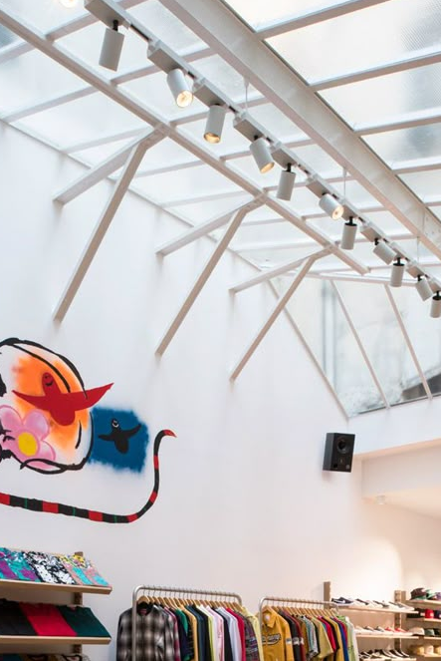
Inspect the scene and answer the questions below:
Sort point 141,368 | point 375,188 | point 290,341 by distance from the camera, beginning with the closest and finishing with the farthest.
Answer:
point 375,188
point 141,368
point 290,341

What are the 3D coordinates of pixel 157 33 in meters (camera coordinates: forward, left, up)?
(6.18, 0.41, 1.92)

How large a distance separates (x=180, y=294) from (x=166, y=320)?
0.38 meters

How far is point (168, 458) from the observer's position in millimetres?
8726

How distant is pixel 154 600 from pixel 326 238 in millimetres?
3457

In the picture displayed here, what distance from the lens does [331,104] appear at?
6.61m

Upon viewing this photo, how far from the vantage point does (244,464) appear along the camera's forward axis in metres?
9.68

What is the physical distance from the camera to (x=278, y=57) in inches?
239

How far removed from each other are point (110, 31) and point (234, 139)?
2.57m

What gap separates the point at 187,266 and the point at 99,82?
10.8 ft

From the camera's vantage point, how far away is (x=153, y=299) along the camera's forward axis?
8.88 metres

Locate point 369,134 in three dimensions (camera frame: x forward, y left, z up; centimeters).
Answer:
(686, -106, 140)

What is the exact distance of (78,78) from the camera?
282 inches

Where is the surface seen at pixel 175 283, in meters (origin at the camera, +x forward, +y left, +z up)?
(9.20, 0.43, 0.45)

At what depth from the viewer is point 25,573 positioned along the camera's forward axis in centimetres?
671

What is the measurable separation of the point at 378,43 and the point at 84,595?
4.68 meters

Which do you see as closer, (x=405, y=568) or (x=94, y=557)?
(x=94, y=557)

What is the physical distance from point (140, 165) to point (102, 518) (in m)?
3.03

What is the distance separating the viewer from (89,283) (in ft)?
26.9

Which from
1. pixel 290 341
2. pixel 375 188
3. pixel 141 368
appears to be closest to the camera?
pixel 375 188

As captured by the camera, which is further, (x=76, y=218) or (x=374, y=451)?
(x=374, y=451)

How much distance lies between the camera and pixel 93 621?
724 centimetres

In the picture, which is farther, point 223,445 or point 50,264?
point 223,445
